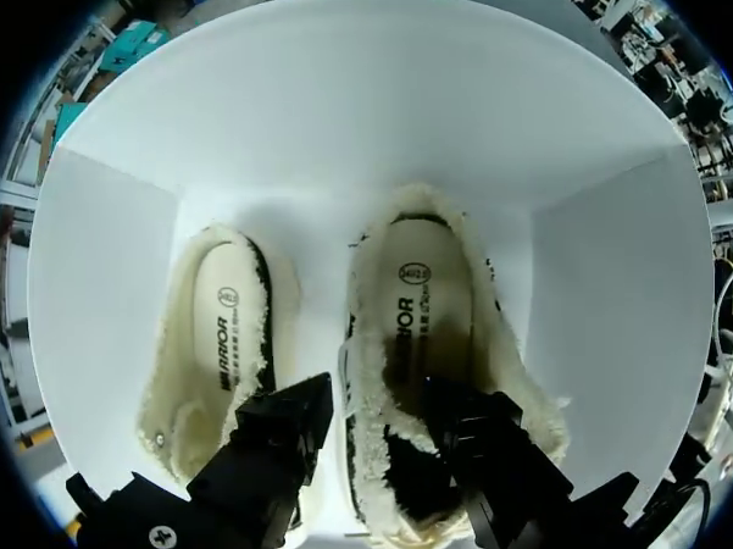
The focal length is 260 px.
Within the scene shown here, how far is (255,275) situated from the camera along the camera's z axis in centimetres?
13.2

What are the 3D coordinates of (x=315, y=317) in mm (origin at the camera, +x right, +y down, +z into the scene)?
(-33, 28, 163)

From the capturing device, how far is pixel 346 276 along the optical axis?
0.535 ft

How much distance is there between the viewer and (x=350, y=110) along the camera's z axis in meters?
0.08

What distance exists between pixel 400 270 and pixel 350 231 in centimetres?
4.7

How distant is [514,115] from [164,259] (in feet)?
0.79

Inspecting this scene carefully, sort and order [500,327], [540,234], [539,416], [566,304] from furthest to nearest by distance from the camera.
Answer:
[540,234] > [566,304] > [500,327] > [539,416]

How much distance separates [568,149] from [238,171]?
178 millimetres

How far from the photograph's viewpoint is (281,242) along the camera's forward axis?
0.17 meters

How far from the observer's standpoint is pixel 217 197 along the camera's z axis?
0.558 ft

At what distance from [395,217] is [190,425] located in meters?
0.17

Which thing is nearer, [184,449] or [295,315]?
[184,449]

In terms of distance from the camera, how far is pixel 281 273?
5.85 inches

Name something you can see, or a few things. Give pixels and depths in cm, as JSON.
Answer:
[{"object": "cream fleece-lined shoe", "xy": [406, 314], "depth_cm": 13.7}]

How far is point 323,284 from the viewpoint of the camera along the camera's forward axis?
16.4cm

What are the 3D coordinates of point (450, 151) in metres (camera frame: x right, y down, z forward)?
(0.039, -0.058, 0.107)

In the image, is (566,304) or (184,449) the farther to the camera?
(566,304)

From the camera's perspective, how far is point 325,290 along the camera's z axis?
0.16 m
